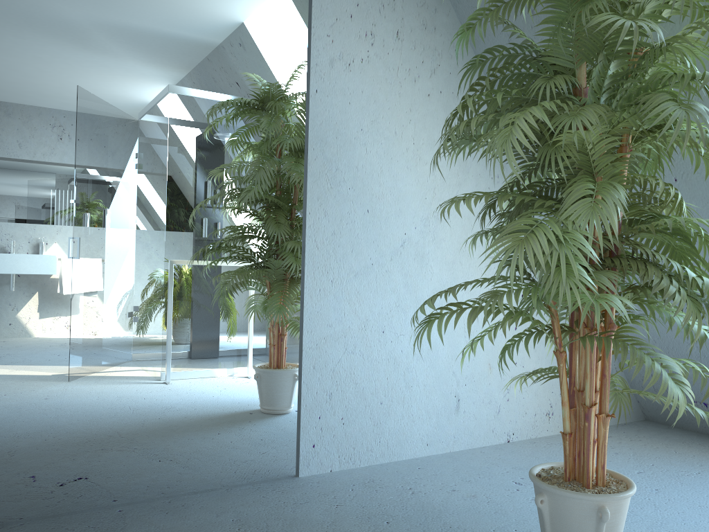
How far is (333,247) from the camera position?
2.51 m

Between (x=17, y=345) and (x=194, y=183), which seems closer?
(x=17, y=345)

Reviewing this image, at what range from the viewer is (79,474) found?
2.04 m

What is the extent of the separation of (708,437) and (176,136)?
3021 mm

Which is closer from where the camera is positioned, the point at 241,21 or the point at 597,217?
the point at 597,217

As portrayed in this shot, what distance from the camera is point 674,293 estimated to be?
1.50m

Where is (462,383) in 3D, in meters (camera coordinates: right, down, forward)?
(0.51, 0.55, 2.87)

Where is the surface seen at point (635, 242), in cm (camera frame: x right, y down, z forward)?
(77, -7, 168)

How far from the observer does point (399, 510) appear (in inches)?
83.9

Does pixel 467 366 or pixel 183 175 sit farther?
pixel 467 366

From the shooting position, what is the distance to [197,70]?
7.31 ft

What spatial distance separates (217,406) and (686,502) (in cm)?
178

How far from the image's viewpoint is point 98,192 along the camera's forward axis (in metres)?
2.06

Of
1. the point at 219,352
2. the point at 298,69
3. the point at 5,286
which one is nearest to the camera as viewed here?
the point at 5,286

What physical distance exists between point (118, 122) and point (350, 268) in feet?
3.41

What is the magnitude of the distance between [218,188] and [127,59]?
20.8 inches

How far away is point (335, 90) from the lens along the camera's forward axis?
2504 mm

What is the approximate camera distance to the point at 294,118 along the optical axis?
7.97ft

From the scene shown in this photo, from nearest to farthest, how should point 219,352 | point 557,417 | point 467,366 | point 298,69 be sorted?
point 219,352, point 298,69, point 467,366, point 557,417

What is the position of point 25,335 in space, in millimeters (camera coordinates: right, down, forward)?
(-1048, 222, 1955)

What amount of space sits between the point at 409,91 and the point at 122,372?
1.64 metres

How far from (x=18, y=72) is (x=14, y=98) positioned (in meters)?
0.08

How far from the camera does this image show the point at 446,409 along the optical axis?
2.82 meters
